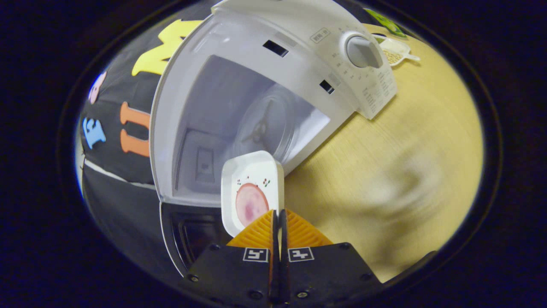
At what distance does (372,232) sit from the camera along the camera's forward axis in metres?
0.14

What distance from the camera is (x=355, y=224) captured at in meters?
0.17

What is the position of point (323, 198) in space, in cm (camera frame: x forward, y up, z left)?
(23.8, -8.9, -9.2)

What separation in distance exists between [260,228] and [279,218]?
34 millimetres

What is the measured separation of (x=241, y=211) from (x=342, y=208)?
0.581 ft

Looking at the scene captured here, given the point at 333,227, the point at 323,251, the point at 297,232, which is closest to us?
the point at 323,251

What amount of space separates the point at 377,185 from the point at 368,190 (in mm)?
18

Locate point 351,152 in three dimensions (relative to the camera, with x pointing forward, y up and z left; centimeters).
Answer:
(20.4, 0.9, -12.9)

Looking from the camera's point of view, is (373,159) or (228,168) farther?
(228,168)

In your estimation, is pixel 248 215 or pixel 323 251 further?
pixel 248 215

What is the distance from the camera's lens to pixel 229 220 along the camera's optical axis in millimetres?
226

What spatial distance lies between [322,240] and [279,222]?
0.183 feet

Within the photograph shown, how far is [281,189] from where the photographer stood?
6.12 inches

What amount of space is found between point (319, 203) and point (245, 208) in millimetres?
138

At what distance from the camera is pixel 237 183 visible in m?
0.24

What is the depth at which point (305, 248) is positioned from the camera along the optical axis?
0.06 metres

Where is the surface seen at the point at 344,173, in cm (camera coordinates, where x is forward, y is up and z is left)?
(21.1, -3.2, -11.9)

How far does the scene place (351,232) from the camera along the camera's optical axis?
174 mm

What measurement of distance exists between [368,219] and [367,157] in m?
0.11

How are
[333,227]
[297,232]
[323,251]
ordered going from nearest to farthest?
[323,251]
[297,232]
[333,227]

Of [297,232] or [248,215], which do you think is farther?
[248,215]

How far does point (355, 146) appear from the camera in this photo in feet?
0.66

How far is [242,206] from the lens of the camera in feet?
0.72
